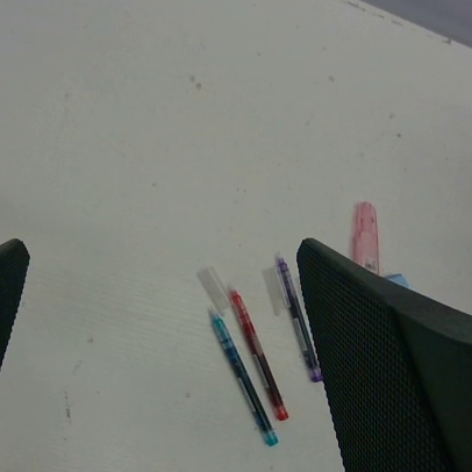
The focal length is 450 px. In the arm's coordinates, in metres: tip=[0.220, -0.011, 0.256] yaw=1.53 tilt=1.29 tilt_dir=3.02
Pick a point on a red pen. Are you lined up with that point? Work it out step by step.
Red pen: pixel (250, 335)
Going straight down, the gripper lands at: (87, 351)
Offset right in the image: about 0.141 m
Offset up in the image: about 0.018 m
Image right, in the arm's axes = (cos(yaw), sin(yaw)) = (cos(1.53), sin(1.53)) = (0.041, 0.999)
Image up, in the arm's axes = (-sin(yaw), cos(yaw)) = (-0.999, 0.041)
Move = offset right * image right + offset up * image up = 0.141 * (0.041, 0.999) + 0.018 * (-0.999, 0.041) = (-0.012, 0.142) m
Target = tip + move = (0.220, -0.011) + (-0.012, 0.142) = (0.208, 0.131) m
Length of the move = sqrt((-0.012)^2 + 0.142^2) = 0.143 m
Lined up (within 0.02 m)? 0.143 >= 0.02, so no
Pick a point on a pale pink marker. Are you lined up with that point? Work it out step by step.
Pale pink marker: pixel (364, 221)
Going straight down, the gripper lands at: (87, 351)
Offset right in the image: about 0.281 m
Offset up in the image: about 0.141 m
Image right, in the arm's axes = (cos(yaw), sin(yaw)) = (cos(1.53), sin(1.53)) = (0.041, 0.999)
Image up, in the arm's axes = (-sin(yaw), cos(yaw)) = (-0.999, 0.041)
Move = offset right * image right + offset up * image up = 0.281 * (0.041, 0.999) + 0.141 * (-0.999, 0.041) = (-0.129, 0.287) m
Target = tip + move = (0.220, -0.011) + (-0.129, 0.287) = (0.091, 0.276) m
Length of the move = sqrt((-0.129)^2 + 0.287^2) = 0.315 m
Lined up (within 0.02 m)? 0.315 >= 0.02, so no
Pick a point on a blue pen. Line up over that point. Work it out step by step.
Blue pen: pixel (222, 333)
Going straight down, the gripper lands at: (87, 351)
Offset right in the image: about 0.114 m
Offset up in the image: about 0.019 m
Image right, in the arm's axes = (cos(yaw), sin(yaw)) = (cos(1.53), sin(1.53)) = (0.041, 0.999)
Image up, in the arm's axes = (-sin(yaw), cos(yaw)) = (-0.999, 0.041)
Move = offset right * image right + offset up * image up = 0.114 * (0.041, 0.999) + 0.019 * (-0.999, 0.041) = (-0.014, 0.115) m
Target = tip + move = (0.220, -0.011) + (-0.014, 0.115) = (0.206, 0.104) m
Length of the move = sqrt((-0.014)^2 + 0.115^2) = 0.116 m
Lined up to begin with (within 0.02 m)? 0.116 >= 0.02, so no
